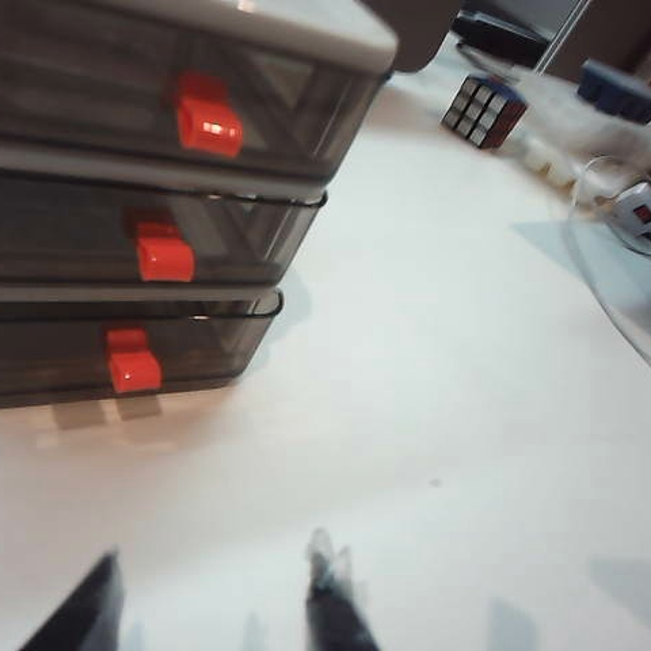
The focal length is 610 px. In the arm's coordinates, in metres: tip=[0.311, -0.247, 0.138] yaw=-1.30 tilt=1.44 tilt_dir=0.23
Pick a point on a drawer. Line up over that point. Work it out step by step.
Drawer: at (122, 190)
Going straight down, the gripper lands: below the image
Gap right in the image ≈ -0.039 m
Gap up in the image ≈ 0.127 m
Image right, in the arm's axes = (cos(yaw), sin(yaw)) = (cos(-1.30), sin(-1.30)) = (0.267, -0.964)
Image up, in the arm's axes = (-sin(yaw), cos(yaw)) = (0.964, 0.267)
Move = gap right · image right + gap up · image up = -0.039 · (0.267, -0.964) + 0.127 · (0.964, 0.267) = (0.112, 0.072) m
New position = tip + move = (0.311, -0.247) + (0.112, 0.072) = (0.423, -0.175) m
Distance to move = √(0.112² + 0.072²) = 0.133 m
Lined up before moving (within 0.02 m)? 0.133 ≥ 0.02, so no
